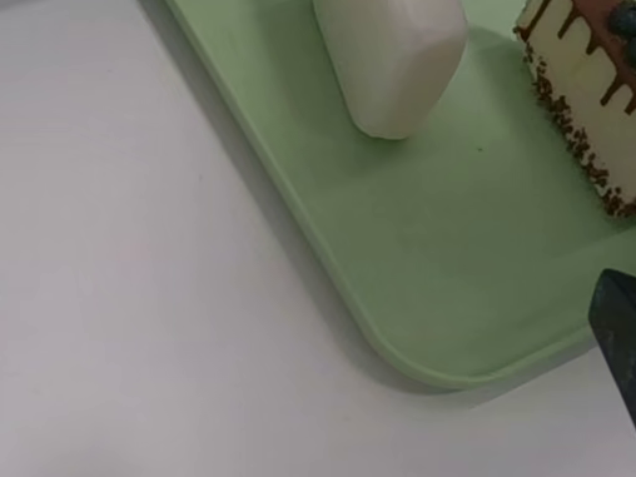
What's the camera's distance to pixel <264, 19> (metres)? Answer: about 0.349 m
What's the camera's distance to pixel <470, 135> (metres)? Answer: about 0.338 m
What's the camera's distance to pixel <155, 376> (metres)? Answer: about 0.260 m
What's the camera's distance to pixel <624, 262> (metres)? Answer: about 0.320 m
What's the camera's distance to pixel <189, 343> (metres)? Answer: about 0.269 m
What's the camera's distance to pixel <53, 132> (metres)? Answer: about 0.302 m
